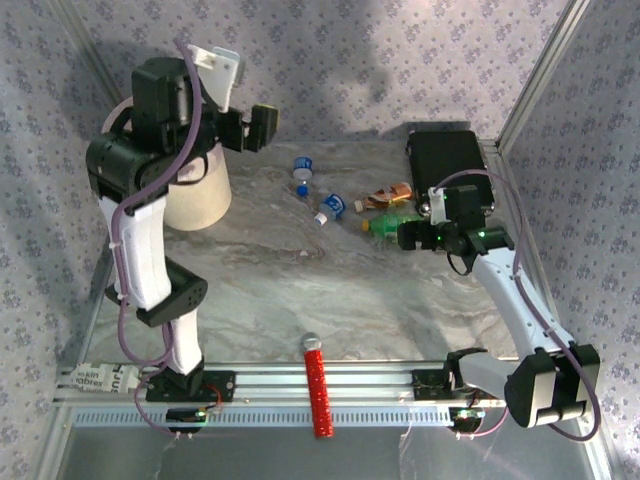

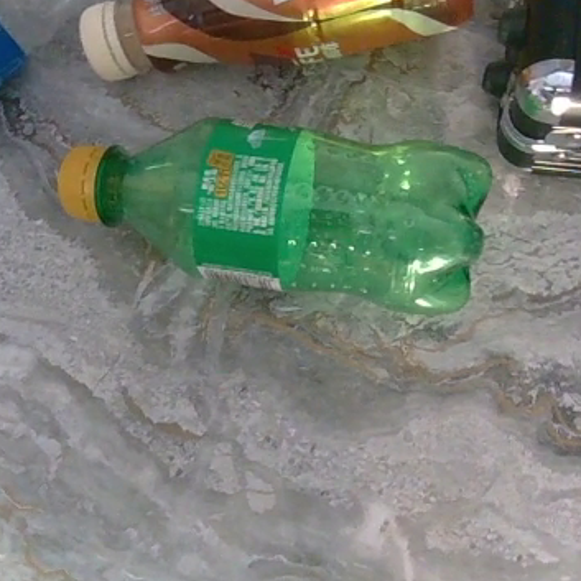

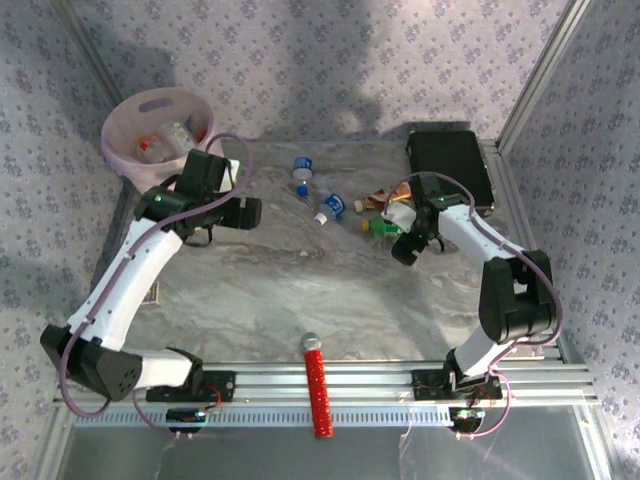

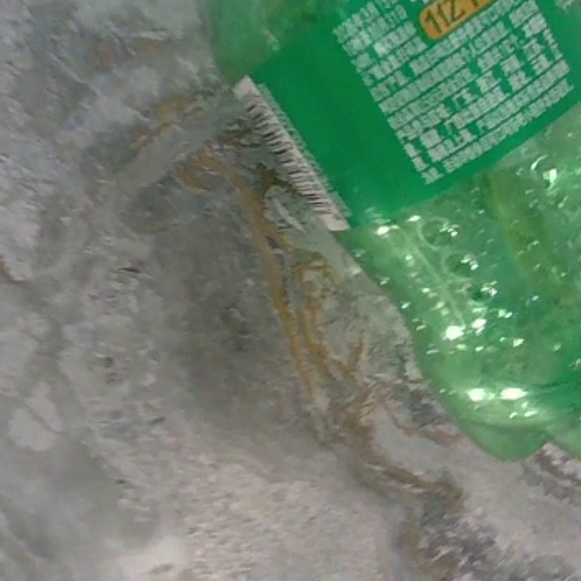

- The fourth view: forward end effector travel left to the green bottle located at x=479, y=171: 3 centimetres
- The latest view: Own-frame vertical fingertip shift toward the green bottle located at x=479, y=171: up
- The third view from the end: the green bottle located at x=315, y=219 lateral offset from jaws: right 1 centimetre
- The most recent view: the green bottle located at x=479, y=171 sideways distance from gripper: right 3 centimetres
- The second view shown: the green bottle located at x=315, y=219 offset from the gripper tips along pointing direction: 14 centimetres
